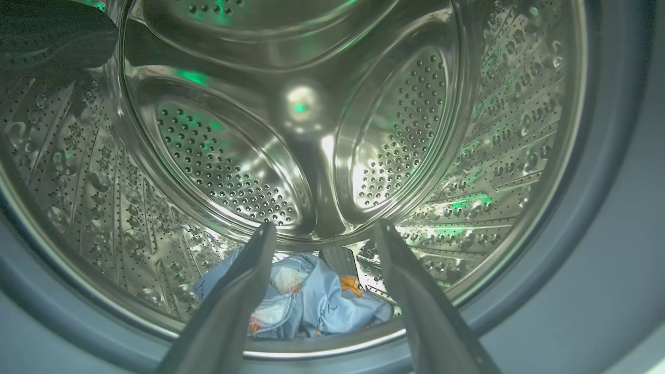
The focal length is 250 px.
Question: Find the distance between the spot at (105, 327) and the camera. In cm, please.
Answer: Approximately 14.5 centimeters.

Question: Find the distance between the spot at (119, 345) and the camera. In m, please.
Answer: Approximately 0.146 meters.

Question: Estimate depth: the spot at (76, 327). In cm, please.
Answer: Approximately 13.4 centimeters.

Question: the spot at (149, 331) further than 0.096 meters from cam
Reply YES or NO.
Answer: YES.

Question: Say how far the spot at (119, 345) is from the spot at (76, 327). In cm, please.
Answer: Approximately 2.5 centimeters.

